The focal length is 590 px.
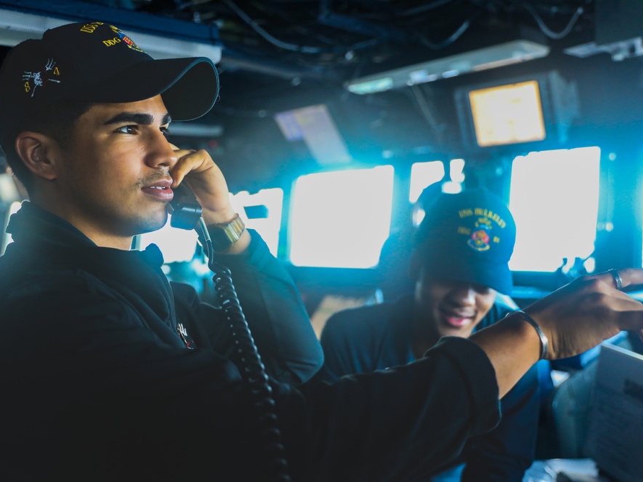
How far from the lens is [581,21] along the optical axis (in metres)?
3.05

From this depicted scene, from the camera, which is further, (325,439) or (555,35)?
(555,35)

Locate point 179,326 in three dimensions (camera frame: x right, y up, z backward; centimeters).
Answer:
(-25, -15, -106)

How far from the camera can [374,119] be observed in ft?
13.9

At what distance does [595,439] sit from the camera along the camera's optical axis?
1300mm

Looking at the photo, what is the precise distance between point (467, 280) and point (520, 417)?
14.5 inches

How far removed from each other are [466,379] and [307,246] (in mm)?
2897

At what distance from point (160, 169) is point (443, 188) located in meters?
1.95

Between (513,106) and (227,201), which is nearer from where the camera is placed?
(227,201)

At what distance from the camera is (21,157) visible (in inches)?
39.8

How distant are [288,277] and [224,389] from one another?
0.74 metres

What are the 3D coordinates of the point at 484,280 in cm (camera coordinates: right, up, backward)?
(43, -10, -157)

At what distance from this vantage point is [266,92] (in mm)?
4427

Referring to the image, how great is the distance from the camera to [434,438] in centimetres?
62

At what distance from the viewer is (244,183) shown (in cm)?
465

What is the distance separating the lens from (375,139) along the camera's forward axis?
425 centimetres

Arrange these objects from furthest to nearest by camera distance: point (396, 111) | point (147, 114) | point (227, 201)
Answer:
point (396, 111) → point (227, 201) → point (147, 114)

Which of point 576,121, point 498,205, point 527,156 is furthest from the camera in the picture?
point 576,121

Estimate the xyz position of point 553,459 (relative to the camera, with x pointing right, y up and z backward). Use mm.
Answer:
(575, -543, -1479)

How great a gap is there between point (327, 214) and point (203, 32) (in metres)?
1.75

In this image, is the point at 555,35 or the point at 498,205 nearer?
the point at 498,205

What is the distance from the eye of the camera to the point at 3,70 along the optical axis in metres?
1.01

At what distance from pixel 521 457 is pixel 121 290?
1.11m
